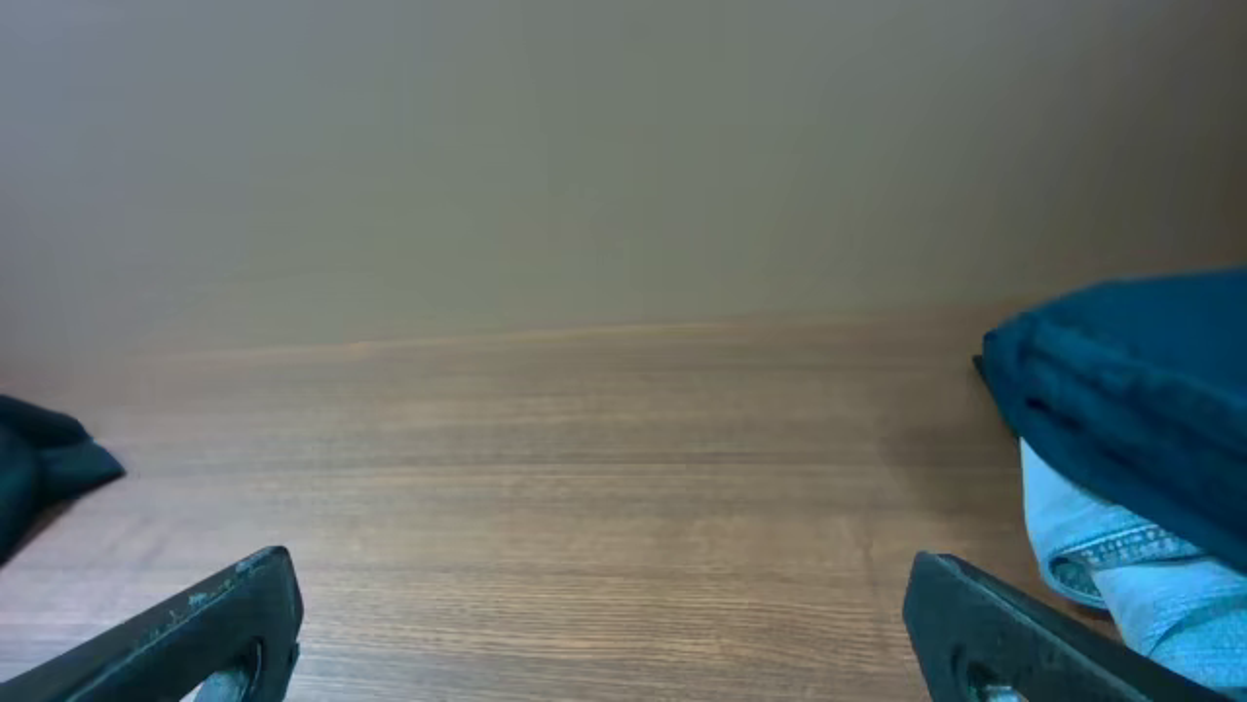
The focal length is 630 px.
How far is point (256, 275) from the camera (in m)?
0.675
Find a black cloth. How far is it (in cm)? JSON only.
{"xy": [53, 465], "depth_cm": 48.3}
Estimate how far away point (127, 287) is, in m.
0.704
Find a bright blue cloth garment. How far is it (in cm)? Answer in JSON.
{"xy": [1119, 564], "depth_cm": 25.7}
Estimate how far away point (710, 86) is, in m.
0.531
